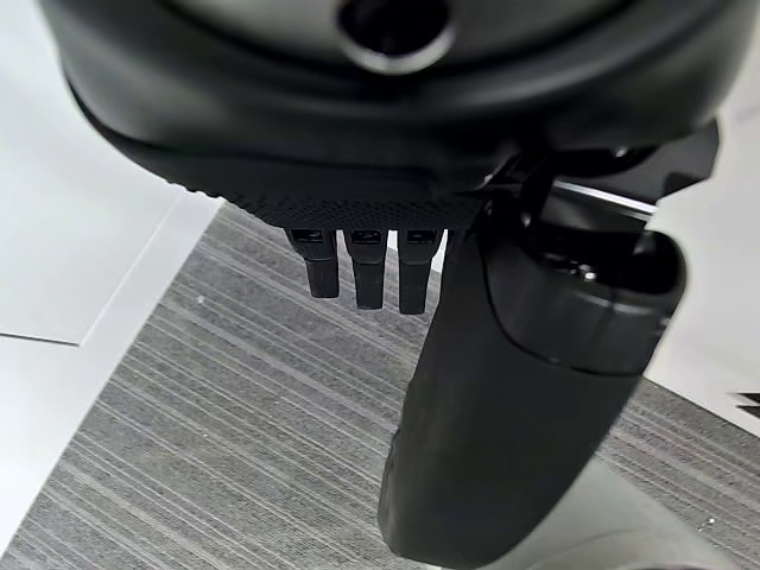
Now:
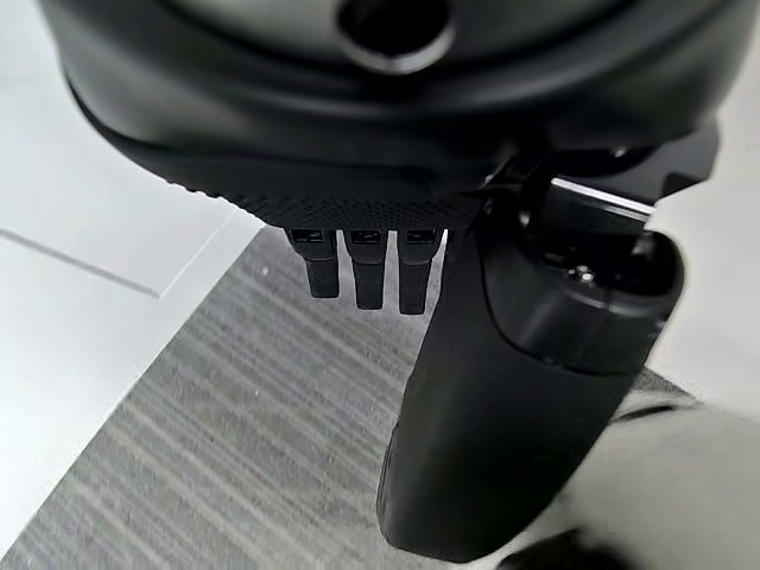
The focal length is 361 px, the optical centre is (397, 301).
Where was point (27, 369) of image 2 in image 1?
out of view
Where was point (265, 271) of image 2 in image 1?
[200, 299]
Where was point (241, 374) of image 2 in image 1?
[186, 417]
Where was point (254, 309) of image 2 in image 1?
[193, 343]
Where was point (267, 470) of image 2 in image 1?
[226, 517]
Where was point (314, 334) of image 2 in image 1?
[262, 363]
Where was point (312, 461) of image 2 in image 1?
[274, 501]
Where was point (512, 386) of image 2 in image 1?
on the gripper
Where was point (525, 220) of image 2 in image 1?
on the gripper
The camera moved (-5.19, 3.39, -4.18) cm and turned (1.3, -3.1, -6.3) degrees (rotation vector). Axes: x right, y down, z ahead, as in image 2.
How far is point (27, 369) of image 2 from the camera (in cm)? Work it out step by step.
Same point in image 1: out of view, so can't triangulate
Depth by eye ≈ 46.1 cm
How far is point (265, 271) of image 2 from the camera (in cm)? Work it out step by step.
Same point in image 1: (200, 299)
Lens distortion: small
With the camera's turn undone = (200, 299) rotated by (-1.3, 3.1, 6.3) degrees = (226, 287)
Parallax in x = 226 - 265 = -39 px
Pixels from centre = 226 - 397 = -171 px
Depth = (focal length * move right - pixels from centre * move ahead) / parallax = (361 * (-5.19) - (-171) * (-4.18)) / (-39) = (-1873.59 - 714.78) / (-39) = -2588.37 / (-39) = 66.4 cm
